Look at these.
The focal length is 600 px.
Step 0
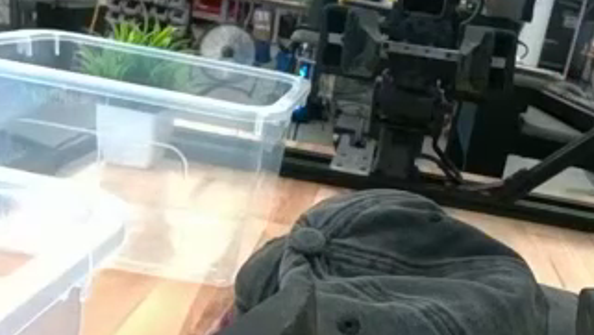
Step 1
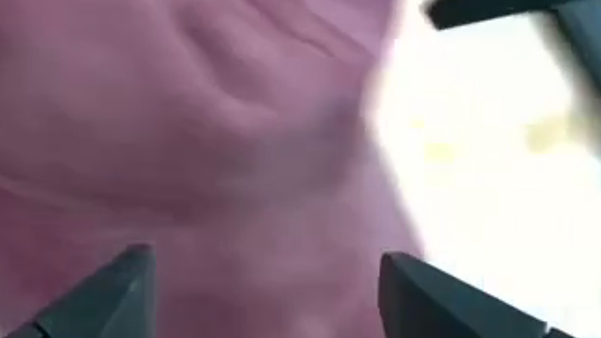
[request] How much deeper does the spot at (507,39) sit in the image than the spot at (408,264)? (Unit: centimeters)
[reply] 34.6 cm
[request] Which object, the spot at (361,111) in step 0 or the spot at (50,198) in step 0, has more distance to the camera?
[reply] the spot at (361,111) in step 0
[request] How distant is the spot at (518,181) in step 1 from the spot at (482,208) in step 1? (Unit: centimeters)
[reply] 6.5 cm
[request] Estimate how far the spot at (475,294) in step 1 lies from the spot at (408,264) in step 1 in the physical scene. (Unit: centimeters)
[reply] 1.4 cm
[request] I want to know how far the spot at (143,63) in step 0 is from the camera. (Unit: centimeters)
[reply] 52.6 cm
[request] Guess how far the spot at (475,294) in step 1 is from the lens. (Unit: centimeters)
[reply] 9.2 cm
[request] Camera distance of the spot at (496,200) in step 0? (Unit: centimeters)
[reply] 66.5 cm
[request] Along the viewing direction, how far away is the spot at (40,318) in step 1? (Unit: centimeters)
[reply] 7.2 cm
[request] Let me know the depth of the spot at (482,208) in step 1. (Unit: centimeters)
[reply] 33.5 cm
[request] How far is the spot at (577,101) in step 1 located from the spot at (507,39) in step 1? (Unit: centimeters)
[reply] 13.6 cm
